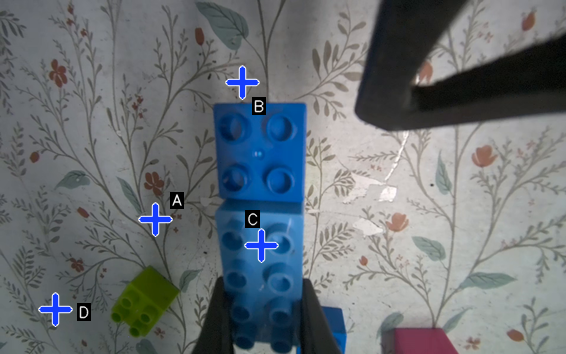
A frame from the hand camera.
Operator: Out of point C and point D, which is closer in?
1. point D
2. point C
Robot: 2
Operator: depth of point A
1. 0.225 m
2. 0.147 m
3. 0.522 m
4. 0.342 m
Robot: 2
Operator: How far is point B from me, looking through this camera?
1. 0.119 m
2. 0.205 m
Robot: 1
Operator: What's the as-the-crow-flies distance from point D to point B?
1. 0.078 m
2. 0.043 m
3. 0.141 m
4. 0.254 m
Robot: 4
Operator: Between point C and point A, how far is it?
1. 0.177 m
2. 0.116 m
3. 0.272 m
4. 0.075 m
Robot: 2
